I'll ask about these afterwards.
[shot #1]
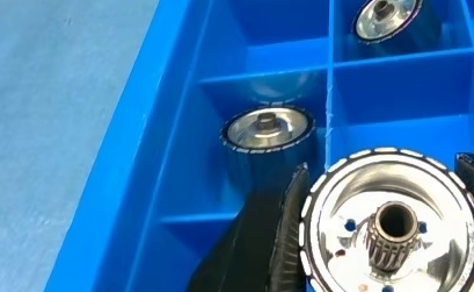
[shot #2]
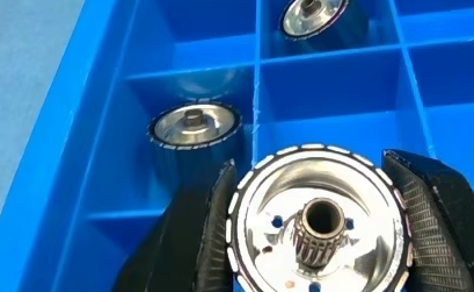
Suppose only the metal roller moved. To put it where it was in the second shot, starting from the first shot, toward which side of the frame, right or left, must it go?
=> left
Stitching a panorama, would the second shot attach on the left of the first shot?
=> no
